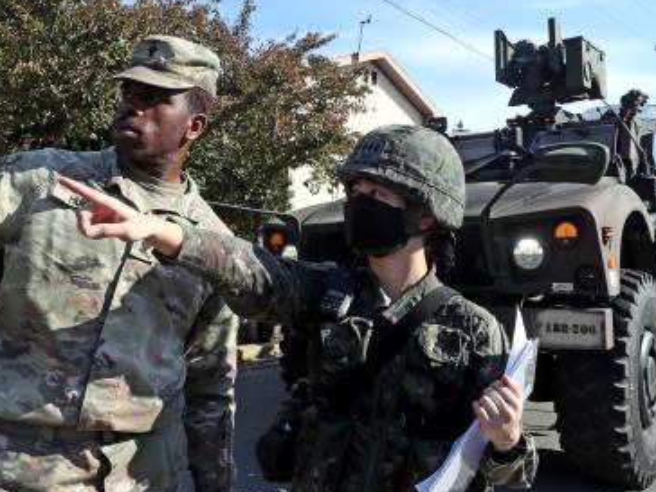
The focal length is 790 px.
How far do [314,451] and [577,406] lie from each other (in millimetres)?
2714

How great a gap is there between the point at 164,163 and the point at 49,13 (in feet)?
27.6

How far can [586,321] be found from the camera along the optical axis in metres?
3.85

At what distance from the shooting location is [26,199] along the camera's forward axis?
1.70m

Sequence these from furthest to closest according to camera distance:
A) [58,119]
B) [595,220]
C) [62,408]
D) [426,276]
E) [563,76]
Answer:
[58,119], [563,76], [595,220], [426,276], [62,408]

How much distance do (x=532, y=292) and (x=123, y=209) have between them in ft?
10.3

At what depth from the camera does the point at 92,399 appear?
1578 millimetres

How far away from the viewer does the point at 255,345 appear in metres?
9.16

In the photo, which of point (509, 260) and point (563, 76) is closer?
point (509, 260)

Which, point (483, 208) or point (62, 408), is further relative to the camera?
point (483, 208)

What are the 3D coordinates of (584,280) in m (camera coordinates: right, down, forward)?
(1.29, 0.17, 4.00)

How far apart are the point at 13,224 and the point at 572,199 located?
3.13 metres

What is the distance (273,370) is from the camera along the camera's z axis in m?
7.81

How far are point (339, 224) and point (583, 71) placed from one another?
8.96 ft

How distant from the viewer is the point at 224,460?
1924 millimetres

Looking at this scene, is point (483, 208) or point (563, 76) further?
point (563, 76)

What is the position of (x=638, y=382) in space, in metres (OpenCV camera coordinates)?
(1.64, 0.72, 4.20)

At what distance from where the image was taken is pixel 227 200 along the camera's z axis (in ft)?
38.4

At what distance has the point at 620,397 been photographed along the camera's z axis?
3994 millimetres

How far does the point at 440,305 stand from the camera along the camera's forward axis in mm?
1754

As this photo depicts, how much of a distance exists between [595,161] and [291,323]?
274 cm

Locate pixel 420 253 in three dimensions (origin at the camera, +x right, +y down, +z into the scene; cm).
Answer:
(22, 2, 185)

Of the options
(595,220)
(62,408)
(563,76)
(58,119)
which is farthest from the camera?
(58,119)
